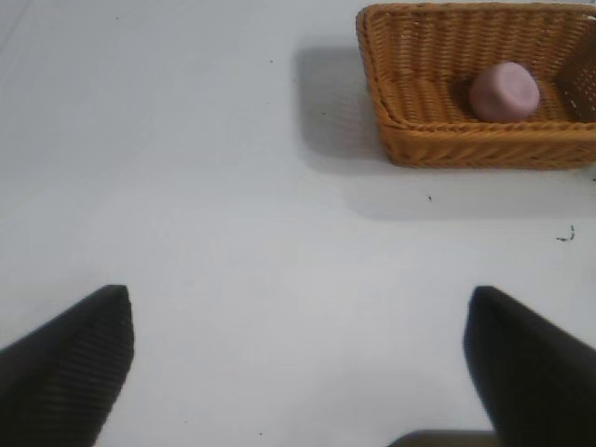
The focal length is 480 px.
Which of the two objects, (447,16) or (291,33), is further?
(291,33)

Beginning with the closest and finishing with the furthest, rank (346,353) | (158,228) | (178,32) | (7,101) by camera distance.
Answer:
1. (346,353)
2. (158,228)
3. (7,101)
4. (178,32)

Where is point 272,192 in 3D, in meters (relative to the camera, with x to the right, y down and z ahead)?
(-0.027, -0.016, 0.411)

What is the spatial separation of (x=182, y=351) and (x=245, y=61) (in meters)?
0.310

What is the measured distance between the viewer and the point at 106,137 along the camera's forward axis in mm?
433

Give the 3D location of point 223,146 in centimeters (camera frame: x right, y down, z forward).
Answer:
(-7.3, -5.9, 43.7)

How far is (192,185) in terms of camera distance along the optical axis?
1.342 feet

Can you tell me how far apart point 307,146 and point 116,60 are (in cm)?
22.0

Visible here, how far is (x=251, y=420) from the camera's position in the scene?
11.99 inches

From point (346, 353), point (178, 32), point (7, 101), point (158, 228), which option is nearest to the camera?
point (346, 353)

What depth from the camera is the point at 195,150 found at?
0.432 meters

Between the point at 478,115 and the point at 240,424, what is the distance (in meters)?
0.347

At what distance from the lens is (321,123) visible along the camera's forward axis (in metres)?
0.464

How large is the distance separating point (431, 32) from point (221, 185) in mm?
255

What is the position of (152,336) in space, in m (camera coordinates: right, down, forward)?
(-0.104, 0.086, 0.332)

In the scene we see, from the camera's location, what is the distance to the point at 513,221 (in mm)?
412

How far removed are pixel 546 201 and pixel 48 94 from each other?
46.7cm

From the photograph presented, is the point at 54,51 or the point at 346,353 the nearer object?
the point at 346,353

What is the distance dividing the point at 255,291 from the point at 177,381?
0.081 m

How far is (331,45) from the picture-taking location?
534mm

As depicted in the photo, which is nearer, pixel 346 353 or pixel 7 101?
pixel 346 353

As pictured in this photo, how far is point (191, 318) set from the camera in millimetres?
341

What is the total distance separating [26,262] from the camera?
0.358 m
